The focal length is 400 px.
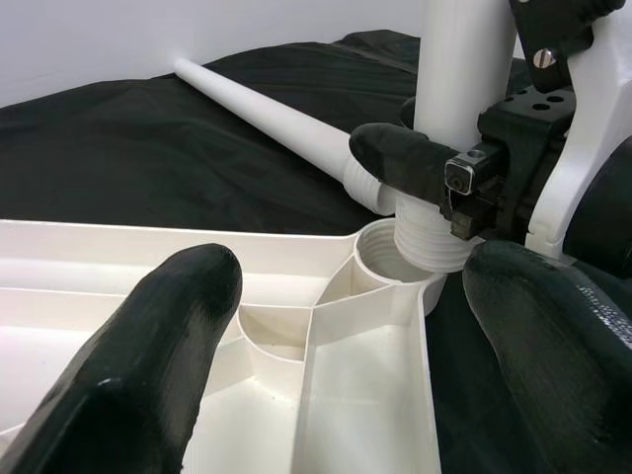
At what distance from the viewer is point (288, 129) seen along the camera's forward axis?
331 mm

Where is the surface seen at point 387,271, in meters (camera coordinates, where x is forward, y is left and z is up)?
(0.234, -0.040, -0.021)

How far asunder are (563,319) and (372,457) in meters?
0.13

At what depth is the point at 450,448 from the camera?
0.17 metres

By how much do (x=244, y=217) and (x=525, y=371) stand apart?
23.0 cm

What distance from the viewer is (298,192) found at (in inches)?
12.05

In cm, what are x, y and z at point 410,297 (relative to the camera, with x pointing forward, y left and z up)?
(20.6, -4.7, -3.3)

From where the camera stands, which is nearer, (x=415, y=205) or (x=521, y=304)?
(x=521, y=304)

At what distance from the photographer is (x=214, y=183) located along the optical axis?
1.028ft

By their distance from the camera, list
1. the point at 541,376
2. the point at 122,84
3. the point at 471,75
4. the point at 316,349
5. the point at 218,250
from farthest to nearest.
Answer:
1. the point at 122,84
2. the point at 316,349
3. the point at 471,75
4. the point at 218,250
5. the point at 541,376

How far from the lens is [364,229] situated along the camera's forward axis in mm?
224

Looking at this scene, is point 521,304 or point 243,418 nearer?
point 521,304

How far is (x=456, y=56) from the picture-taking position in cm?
15.0

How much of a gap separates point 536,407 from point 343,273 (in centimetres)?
14.9

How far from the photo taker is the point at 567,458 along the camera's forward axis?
6.5 centimetres

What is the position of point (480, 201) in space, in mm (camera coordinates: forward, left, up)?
(149, -61, 12)

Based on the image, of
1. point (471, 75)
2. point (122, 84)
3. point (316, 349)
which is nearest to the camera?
point (471, 75)

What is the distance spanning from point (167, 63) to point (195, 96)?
0.275 feet

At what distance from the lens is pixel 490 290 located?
0.289 feet

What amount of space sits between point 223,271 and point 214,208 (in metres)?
0.21

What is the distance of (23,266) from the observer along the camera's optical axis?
9.56 inches

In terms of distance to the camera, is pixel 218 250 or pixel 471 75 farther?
pixel 471 75

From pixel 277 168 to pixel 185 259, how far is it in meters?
0.25
